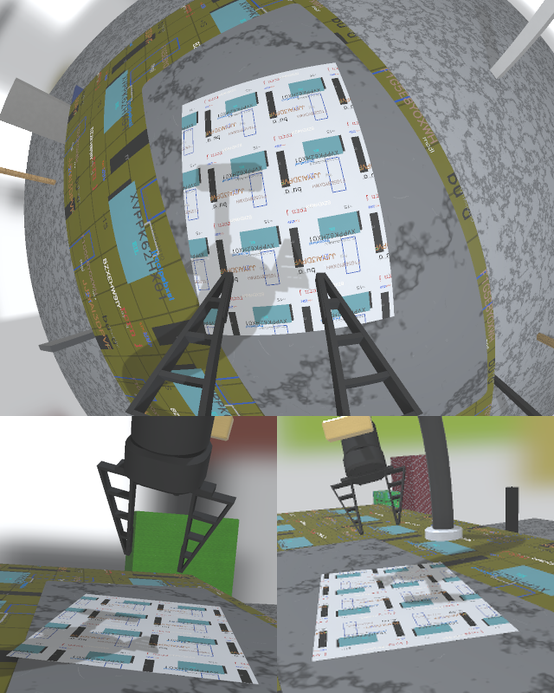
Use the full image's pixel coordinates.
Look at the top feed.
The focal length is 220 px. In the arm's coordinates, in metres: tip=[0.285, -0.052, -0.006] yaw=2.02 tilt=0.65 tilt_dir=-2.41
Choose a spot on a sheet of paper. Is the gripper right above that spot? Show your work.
Sheet of paper: pixel (283, 203)
Where the gripper would land, going straight down: (292, 259)
Offset right in the picture ≈ -0.009 m
Offset up in the picture ≈ 0.055 m
Picture right, in the arm's axes = (cos(yaw), sin(yaw)) = (cos(2.02), sin(2.02)) = (-0.434, 0.901)
Picture up, in the arm's axes = (-sin(yaw), cos(yaw)) = (-0.901, -0.434)
Move = offset right · picture right + offset up · picture up = -0.009 · (-0.434, 0.901) + 0.055 · (-0.901, -0.434) = (-0.046, -0.032) m
New position = tip + move = (0.285, -0.052) + (-0.046, -0.032) = (0.239, -0.084) m
Distance to move = √((-0.046)² + (-0.032)²) = 0.056 m
Lined up (within 0.02 m)? 0.056 ≥ 0.02, so no
